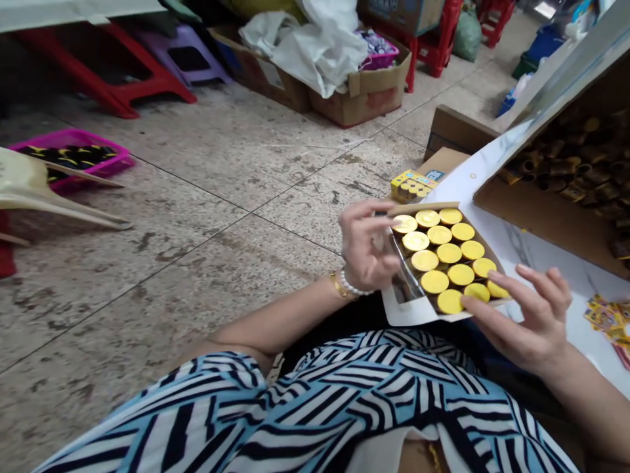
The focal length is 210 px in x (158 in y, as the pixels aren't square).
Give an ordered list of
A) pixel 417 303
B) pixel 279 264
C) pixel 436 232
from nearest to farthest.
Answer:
pixel 417 303 → pixel 436 232 → pixel 279 264

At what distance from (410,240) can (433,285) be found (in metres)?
0.07

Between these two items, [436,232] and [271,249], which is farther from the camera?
[271,249]

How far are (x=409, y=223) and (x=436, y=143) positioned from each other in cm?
100.9

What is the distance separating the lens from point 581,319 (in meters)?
0.20

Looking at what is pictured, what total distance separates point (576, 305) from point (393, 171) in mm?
1165

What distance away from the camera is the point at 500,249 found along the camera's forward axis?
0.28 meters

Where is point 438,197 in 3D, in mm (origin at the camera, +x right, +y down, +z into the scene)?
(199, -94, 331)

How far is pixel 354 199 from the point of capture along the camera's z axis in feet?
3.71

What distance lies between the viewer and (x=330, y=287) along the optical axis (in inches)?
11.74

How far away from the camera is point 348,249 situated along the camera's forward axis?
0.23 meters

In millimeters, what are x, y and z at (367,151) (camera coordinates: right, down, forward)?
(270, -656, 1257)

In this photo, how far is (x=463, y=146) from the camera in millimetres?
813

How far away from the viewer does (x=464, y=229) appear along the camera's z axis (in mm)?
218

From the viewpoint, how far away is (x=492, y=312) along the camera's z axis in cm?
14.6

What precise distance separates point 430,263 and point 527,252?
23.5 cm

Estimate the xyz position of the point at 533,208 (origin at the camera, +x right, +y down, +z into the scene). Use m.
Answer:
(0.414, -0.077, 0.294)

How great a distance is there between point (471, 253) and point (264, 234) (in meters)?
1.06

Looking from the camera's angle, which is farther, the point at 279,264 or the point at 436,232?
the point at 279,264

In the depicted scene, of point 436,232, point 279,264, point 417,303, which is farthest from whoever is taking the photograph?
point 279,264

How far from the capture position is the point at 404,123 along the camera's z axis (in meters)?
1.30

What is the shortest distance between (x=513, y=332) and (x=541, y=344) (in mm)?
27
